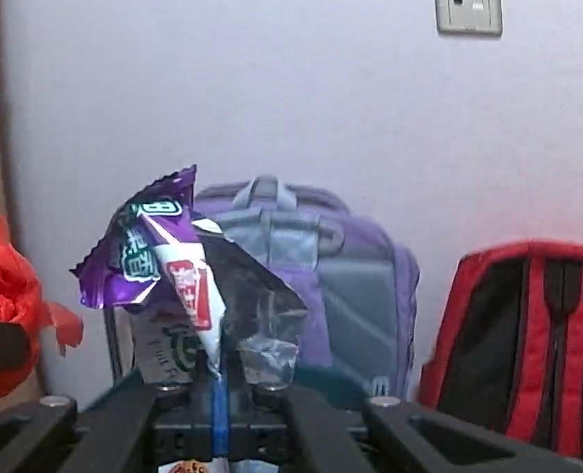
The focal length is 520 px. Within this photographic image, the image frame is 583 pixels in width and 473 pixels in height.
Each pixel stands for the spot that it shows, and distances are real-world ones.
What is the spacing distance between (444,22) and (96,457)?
624mm

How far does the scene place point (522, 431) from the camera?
1.802ft

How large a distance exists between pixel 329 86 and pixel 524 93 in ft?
0.81

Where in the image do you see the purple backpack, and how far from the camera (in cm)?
[319, 255], 51.2 cm

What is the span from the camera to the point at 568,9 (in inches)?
20.67

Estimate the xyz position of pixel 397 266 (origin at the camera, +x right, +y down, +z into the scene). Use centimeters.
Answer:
(10.8, 3.0, 51.6)

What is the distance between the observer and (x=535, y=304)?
564 millimetres

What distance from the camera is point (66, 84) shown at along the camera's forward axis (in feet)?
2.34

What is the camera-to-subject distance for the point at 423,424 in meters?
0.09

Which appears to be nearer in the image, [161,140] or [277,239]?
[277,239]

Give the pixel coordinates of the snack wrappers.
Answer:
[190,297]

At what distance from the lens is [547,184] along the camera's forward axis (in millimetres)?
595

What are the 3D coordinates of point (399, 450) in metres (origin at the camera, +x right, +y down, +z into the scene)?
(0.018, 0.034, 0.076)

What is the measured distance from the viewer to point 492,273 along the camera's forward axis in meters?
0.57

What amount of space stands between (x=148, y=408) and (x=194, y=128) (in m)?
0.64

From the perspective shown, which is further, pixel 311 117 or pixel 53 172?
pixel 53 172

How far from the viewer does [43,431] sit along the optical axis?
0.07 m

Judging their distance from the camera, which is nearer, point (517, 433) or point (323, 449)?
point (323, 449)

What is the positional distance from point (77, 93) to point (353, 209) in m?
0.44
